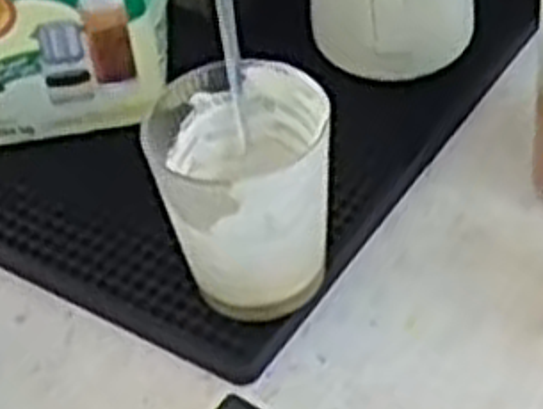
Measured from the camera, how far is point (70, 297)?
60.0 cm

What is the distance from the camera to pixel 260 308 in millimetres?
561

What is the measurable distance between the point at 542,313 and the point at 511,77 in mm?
167

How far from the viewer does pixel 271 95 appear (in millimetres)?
551

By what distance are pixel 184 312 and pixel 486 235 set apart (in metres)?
0.146

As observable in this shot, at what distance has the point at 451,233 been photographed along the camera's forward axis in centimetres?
60.5

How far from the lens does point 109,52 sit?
0.627 m

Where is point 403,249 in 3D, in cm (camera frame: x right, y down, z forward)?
(6.2, 2.1, 59.8)

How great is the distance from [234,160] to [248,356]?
0.086m

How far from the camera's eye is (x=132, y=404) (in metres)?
0.553

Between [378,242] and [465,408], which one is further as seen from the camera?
[378,242]

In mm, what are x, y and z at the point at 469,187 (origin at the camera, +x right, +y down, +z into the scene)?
(97, -8, 623)

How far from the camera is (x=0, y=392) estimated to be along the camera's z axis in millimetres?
568

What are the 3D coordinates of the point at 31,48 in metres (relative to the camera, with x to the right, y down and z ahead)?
(-0.116, -0.075, 0.623)

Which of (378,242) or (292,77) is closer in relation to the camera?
(292,77)

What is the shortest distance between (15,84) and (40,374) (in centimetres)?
14.8

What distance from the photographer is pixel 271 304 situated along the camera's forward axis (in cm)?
56.1

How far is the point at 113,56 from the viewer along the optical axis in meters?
0.629

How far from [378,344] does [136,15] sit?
198 millimetres

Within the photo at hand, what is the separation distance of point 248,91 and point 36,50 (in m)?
0.127
